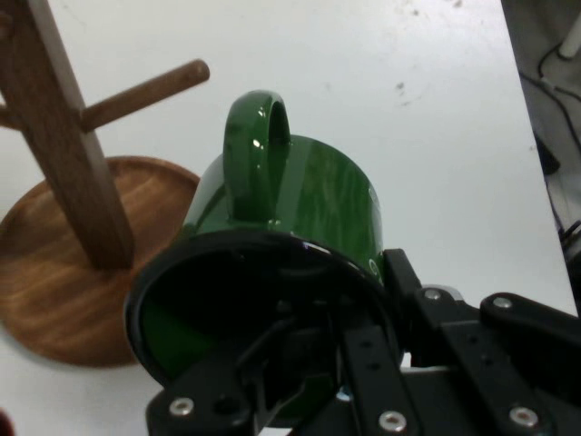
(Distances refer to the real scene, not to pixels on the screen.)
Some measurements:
The distance of the spot at pixel 479,24 from the spot at pixel 1,153 is about 42.9 centimeters.
The spot at pixel 465,149 appears at a camera distance of 44.0 centimeters.
The distance from the camera to the spot at pixel 154,388 comes out to 32.0 centimeters.
